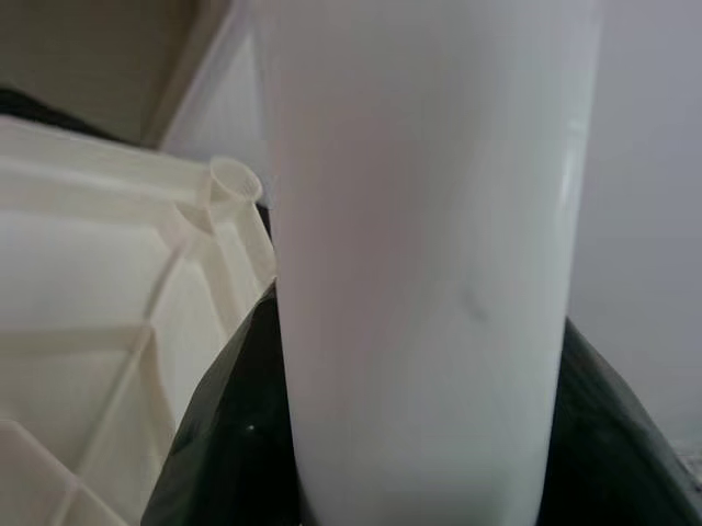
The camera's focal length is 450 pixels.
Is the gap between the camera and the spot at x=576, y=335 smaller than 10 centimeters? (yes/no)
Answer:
Yes.
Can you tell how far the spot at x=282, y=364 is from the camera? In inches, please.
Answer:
2.5
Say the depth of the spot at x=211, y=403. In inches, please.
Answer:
2.3
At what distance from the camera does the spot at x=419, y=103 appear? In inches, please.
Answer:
1.9
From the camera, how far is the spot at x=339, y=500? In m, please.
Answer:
0.056
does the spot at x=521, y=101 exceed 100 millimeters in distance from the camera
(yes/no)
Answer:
No.
